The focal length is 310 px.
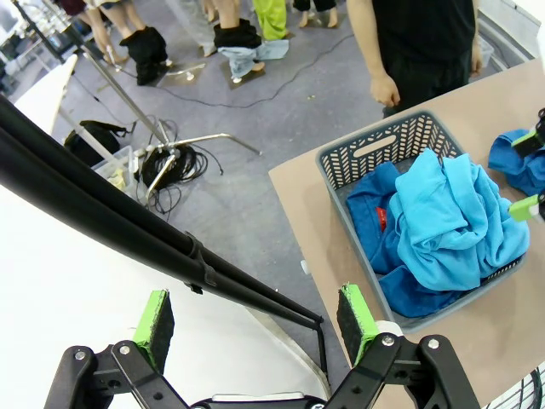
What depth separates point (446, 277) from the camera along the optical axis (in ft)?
1.272

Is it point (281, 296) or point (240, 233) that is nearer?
point (281, 296)

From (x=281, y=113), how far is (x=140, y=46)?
4.600 ft

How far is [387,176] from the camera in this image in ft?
1.632

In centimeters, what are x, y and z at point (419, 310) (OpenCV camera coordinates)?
(24.2, 15.9, 43.2)

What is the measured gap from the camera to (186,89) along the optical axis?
2.239 m

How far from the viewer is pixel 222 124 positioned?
6.406ft

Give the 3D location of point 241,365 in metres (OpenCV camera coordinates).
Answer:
(-0.072, 0.437, 0.792)

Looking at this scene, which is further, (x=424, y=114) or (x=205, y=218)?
(x=205, y=218)

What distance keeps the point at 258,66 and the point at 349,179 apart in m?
1.765

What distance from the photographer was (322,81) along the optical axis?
1.879m

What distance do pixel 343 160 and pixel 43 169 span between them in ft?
1.493

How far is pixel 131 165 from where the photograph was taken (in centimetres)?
190.3

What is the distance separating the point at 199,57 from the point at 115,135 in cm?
96.5

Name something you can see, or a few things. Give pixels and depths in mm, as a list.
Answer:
- basket [375, 149]: 511 mm
- floor [247, 189]: 1697 mm

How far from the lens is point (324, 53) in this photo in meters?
1.999

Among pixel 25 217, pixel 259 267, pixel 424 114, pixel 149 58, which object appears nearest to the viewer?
pixel 424 114

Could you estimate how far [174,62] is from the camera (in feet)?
8.076
